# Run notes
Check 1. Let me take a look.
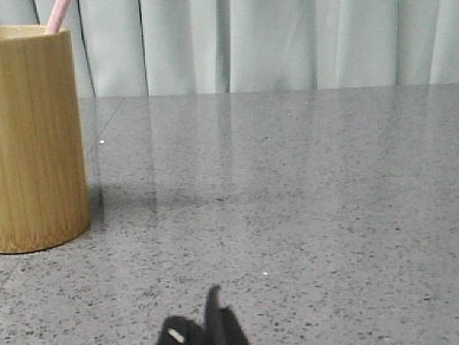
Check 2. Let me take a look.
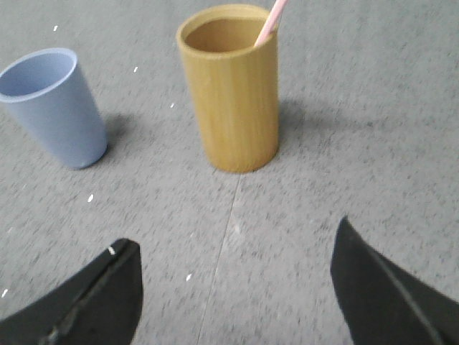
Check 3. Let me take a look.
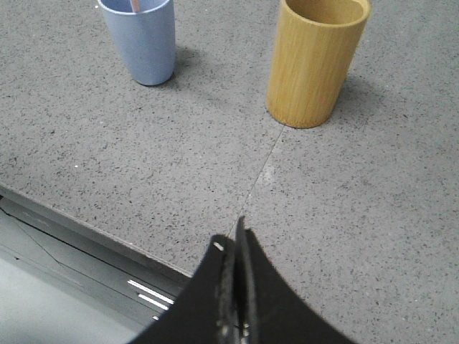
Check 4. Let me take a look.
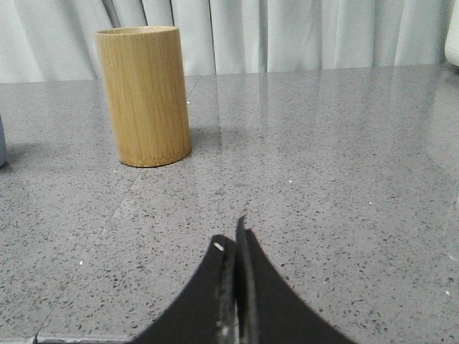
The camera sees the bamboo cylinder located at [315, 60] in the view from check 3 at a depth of 32.8 centimeters.
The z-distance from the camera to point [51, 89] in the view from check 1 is 33.3 centimeters.
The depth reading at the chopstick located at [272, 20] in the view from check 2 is 25.8 centimeters.
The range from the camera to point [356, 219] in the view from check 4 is 26.5 centimeters.
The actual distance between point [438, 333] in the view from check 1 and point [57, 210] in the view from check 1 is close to 22.6 centimeters.
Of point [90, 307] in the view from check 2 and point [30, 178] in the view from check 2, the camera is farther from point [30, 178] in the view from check 2.
